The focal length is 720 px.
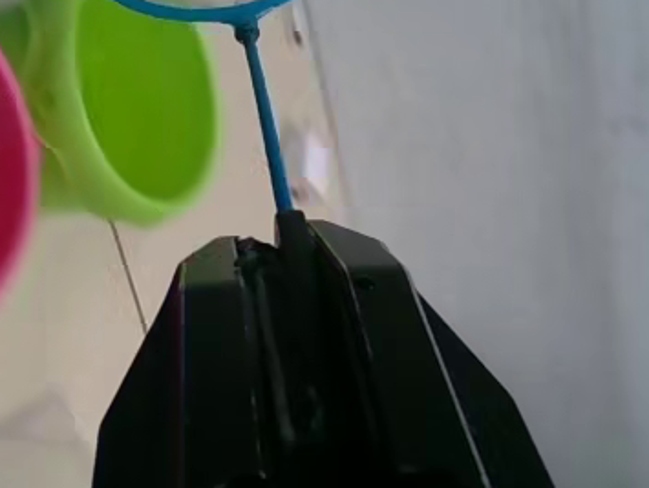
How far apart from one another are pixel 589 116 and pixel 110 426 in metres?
0.673

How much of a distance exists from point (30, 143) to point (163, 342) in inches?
7.07

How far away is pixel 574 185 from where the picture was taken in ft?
2.309

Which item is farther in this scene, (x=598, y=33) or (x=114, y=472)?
(x=598, y=33)

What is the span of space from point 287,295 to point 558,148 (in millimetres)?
659

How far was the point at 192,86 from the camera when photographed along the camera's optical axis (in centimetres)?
33.7

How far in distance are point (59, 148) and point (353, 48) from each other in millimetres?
486

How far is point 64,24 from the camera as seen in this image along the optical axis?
25.0cm

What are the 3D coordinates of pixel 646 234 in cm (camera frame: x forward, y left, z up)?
(70.7, -29.4, 0.9)

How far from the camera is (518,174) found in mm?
714

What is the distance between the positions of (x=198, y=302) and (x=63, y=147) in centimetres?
21.3

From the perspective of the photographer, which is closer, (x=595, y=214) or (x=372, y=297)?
(x=372, y=297)

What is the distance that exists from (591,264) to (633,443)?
23.5 centimetres

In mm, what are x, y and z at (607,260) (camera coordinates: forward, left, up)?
(730, -269, -15)

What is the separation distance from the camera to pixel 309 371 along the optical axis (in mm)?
69

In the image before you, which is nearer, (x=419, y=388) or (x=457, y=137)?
(x=419, y=388)

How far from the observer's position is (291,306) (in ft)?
0.251

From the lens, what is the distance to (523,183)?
71.7cm

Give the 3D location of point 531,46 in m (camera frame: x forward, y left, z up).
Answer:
(0.661, -0.181, 0.175)

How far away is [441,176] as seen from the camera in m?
0.735

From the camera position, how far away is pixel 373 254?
3.12 inches
